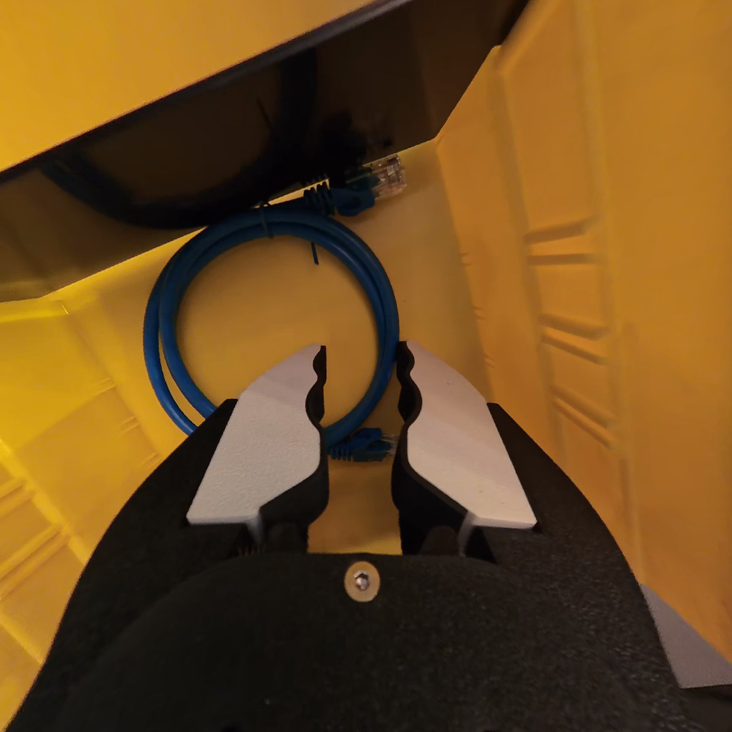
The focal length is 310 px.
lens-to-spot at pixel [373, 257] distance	128 mm
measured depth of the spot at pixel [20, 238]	80 mm
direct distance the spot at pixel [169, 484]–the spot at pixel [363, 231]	115 mm
